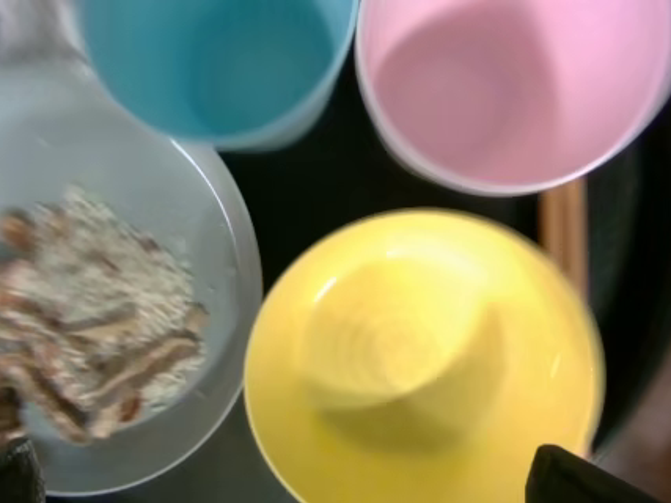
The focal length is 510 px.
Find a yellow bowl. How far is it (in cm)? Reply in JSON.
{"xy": [423, 367], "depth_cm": 22.4}
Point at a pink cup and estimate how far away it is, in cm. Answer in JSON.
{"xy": [514, 87], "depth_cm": 20.2}
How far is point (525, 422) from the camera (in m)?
0.211
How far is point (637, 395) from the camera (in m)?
0.217
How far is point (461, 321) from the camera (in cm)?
21.9
